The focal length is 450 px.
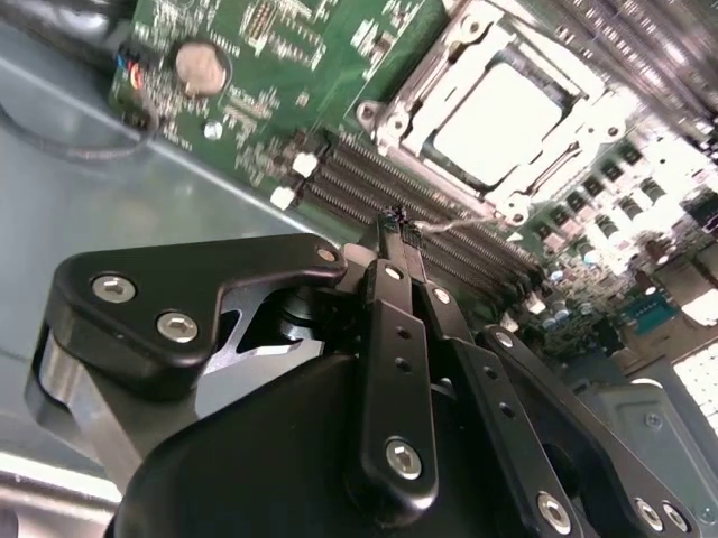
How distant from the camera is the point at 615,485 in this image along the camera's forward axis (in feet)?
0.267

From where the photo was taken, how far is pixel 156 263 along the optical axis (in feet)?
0.273

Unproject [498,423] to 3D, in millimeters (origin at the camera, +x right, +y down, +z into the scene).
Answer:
(25, 28, 78)

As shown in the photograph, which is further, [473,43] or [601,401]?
[601,401]

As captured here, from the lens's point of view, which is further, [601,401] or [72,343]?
[601,401]

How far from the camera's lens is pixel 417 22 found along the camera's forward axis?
6.70 inches

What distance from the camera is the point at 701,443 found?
0.700ft

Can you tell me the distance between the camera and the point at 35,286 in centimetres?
25.9

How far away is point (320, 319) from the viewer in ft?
0.365

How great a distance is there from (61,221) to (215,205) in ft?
0.282

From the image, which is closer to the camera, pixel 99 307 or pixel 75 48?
pixel 99 307

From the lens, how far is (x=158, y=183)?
0.211 meters

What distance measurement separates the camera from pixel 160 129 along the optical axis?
20.0cm

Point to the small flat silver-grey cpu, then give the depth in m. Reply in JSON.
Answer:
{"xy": [494, 118], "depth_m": 0.186}

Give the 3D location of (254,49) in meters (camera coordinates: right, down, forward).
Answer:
(-0.042, -0.088, 0.178)

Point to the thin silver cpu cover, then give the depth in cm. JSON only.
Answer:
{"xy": [414, 122], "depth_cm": 18.8}

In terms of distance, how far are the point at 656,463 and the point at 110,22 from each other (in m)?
0.315

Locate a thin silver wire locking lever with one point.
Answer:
(460, 224)

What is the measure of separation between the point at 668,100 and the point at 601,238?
2.85 inches

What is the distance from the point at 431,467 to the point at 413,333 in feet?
0.114
